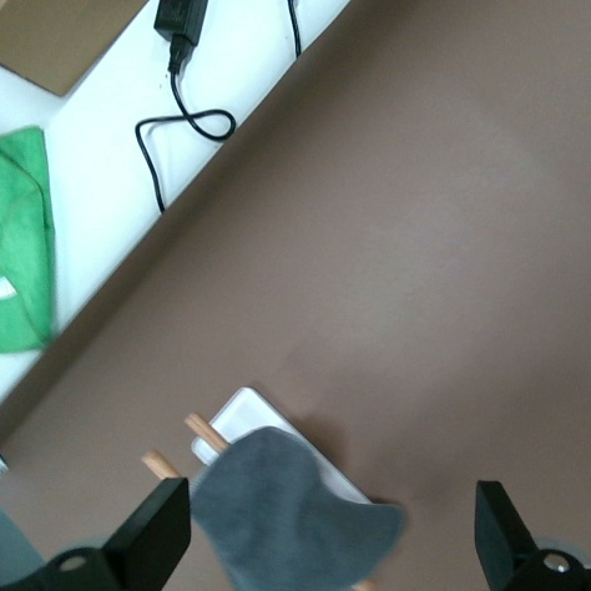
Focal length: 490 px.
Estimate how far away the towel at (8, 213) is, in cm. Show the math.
Real size: about 27.9 cm
Endpoints: (8, 135), (8, 352)
Size in the image = 352 - 135 = 217 px
Distance = focal length * real size / size in the image = 490 * 27.9 / 217 = 63.0 cm
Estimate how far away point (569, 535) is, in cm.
51.5
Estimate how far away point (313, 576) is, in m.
0.430
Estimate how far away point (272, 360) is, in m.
0.567
